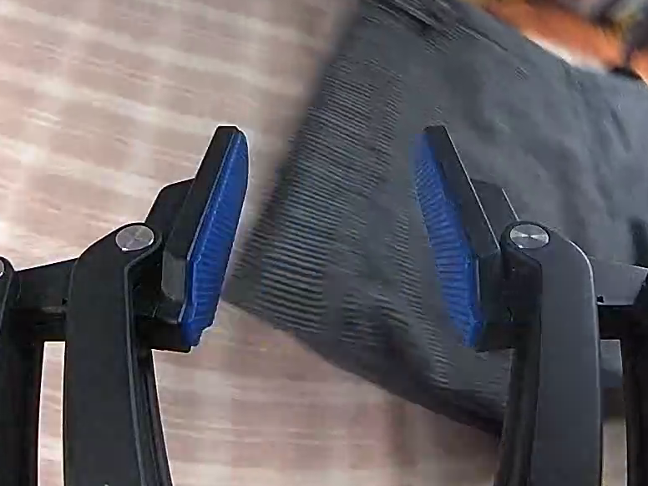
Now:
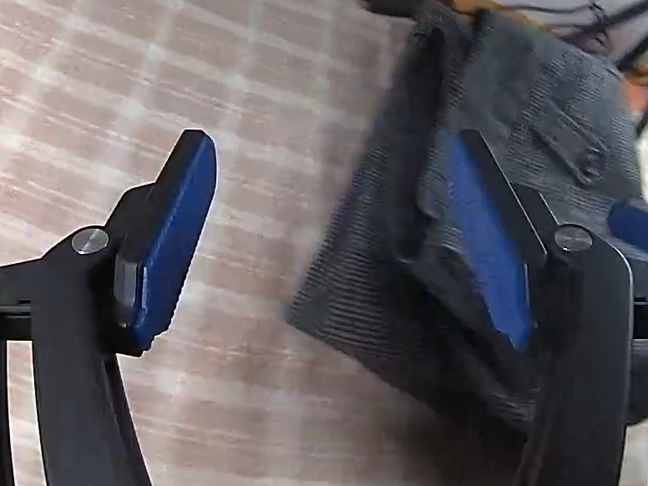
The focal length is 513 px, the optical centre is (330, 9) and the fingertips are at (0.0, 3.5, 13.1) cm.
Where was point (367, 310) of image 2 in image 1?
[301, 284]
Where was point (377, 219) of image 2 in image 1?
[318, 191]
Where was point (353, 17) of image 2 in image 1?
out of view
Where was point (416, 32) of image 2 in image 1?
out of view
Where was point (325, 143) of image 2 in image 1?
[260, 113]
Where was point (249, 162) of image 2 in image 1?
[177, 135]
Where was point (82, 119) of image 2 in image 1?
[16, 103]
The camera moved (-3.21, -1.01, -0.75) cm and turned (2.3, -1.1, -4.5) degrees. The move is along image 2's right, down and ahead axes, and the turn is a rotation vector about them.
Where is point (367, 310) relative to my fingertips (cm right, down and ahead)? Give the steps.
In image 1: (301, 284)
Lens distortion: too large to triangulate
Depth ≈ 18.4 cm
Right of the camera ≈ 1.5 cm
Down from the camera ≈ 12.3 cm
From the fingertips = (right, down, depth) − fingertips = (1.5, 12.3, 18.4) − (0.0, 3.5, 13.1) = (1.5, 8.8, 5.3) cm
Would the fingertips close on that exact spot? no
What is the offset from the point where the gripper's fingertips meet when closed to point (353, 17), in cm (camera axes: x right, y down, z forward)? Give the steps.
In image 1: out of view, so can't triangulate
Depth ≈ 35.6 cm
Right of the camera = (x − centre x) × depth ÷ focal length = (353 − 330) × 35.6 ÷ 513 = 1.6 cm
Down from the camera = (y − centre y) × depth ÷ focal length = (17 − 9) × 35.6 ÷ 513 = 0.6 cm
From the fingertips = (right, down, depth) − fingertips = (1.6, 0.6, 35.6) − (0.0, 3.5, 13.1) = (1.6, -2.9, 22.5) cm
Would the fingertips close on that exact spot? no
